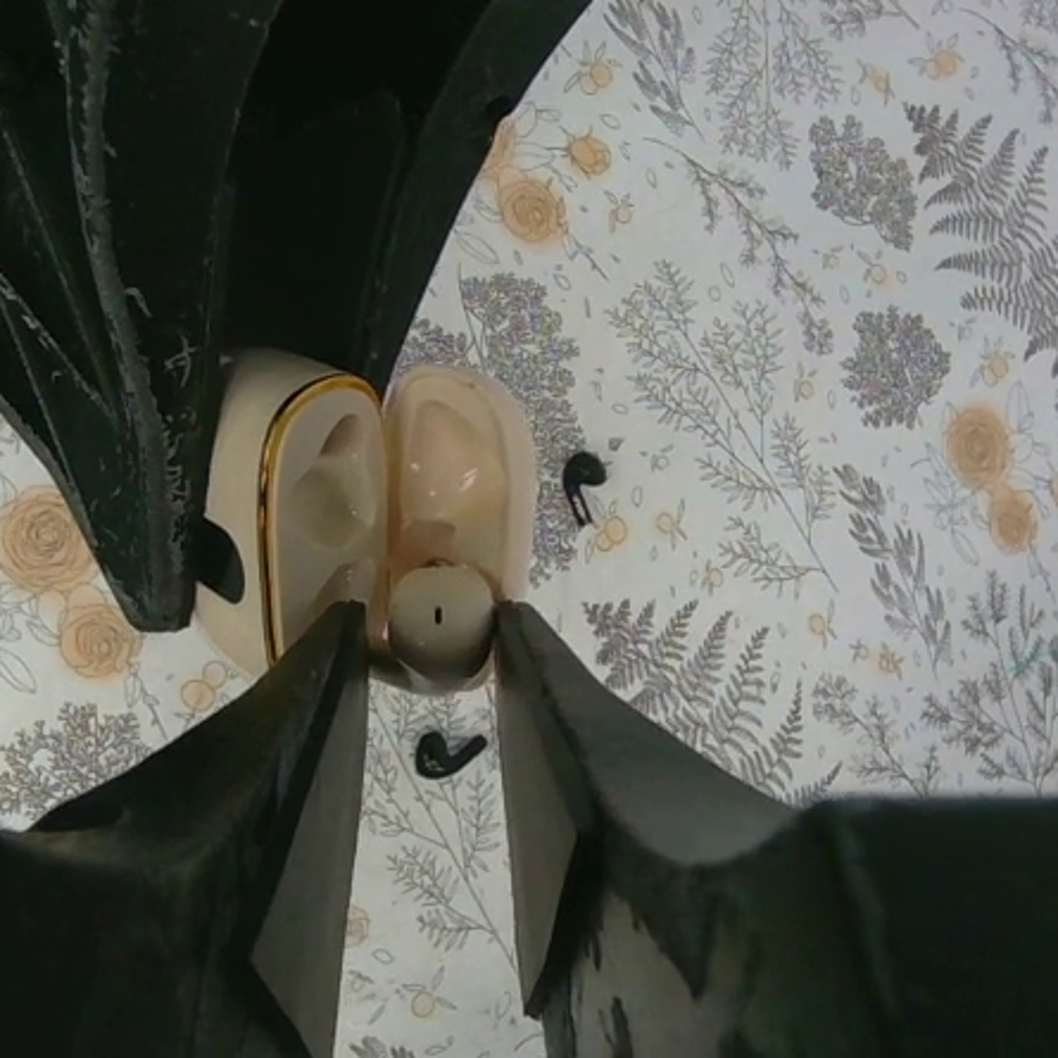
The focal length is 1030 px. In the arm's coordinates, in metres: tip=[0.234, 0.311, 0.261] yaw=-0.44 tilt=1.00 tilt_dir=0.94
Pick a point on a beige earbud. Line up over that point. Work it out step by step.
Beige earbud: pixel (443, 600)
Spot straight below the gripper: (429, 625)
Offset right in the image ≈ -0.001 m
Offset up in the image ≈ 0.004 m
Image right, in the arm's axes = (cos(yaw), sin(yaw)) = (cos(-0.44), sin(-0.44)) = (0.905, -0.426)
Image up, in the arm's axes = (-sin(yaw), cos(yaw)) = (0.426, 0.905)
Move = offset right × image right + offset up × image up = -0.001 × (0.905, -0.426) + 0.004 × (0.426, 0.905) = (0.001, 0.004) m
Goal = tip + move = (0.234, 0.311) + (0.001, 0.004) = (0.235, 0.315) m
Length of the move = √(0.001² + 0.004²) = 0.004 m
Lined up already (within 0.02 m)? 0.004 < 0.02, so yes
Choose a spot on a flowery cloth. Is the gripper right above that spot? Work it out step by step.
Flowery cloth: pixel (814, 279)
Spot straight below the gripper: (429, 625)
Offset right in the image ≈ 0.259 m
Offset up in the image ≈ 0.153 m
Image right, in the arm's axes = (cos(yaw), sin(yaw)) = (cos(-0.44), sin(-0.44)) = (0.905, -0.426)
Image up, in the arm's axes = (-sin(yaw), cos(yaw)) = (0.426, 0.905)
Move = offset right × image right + offset up × image up = 0.259 × (0.905, -0.426) + 0.153 × (0.426, 0.905) = (0.300, 0.028) m
Goal = tip + move = (0.234, 0.311) + (0.300, 0.028) = (0.534, 0.339) m
Length of the move = √(0.300² + 0.028²) = 0.301 m
Lined up (within 0.02 m)? 0.301 ≥ 0.02, so no
